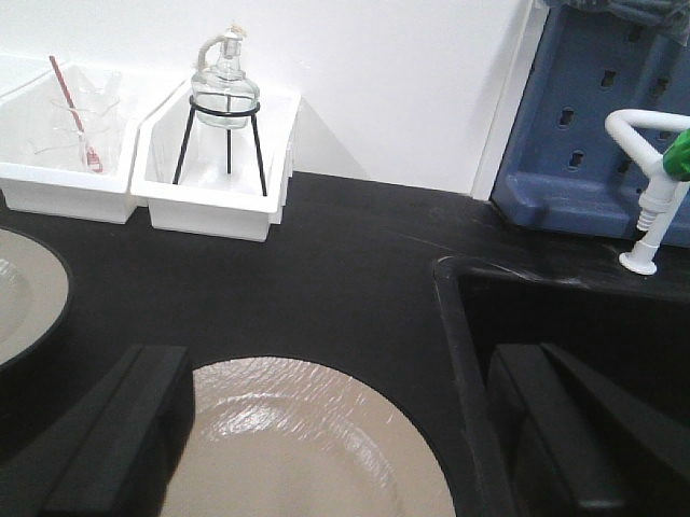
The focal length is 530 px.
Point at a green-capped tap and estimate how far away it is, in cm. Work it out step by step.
Pixel: (676, 156)
Edges: (676, 138), (676, 179)
Apparent span = 179 - 138 = 41 px
True span ~ 3.3 cm
Distance from the camera = focal length * true span / apparent span = 530 * 3.3 / 41 = 42.7 cm
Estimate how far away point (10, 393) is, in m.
0.399
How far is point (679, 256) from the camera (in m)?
0.701
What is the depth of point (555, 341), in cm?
62.6
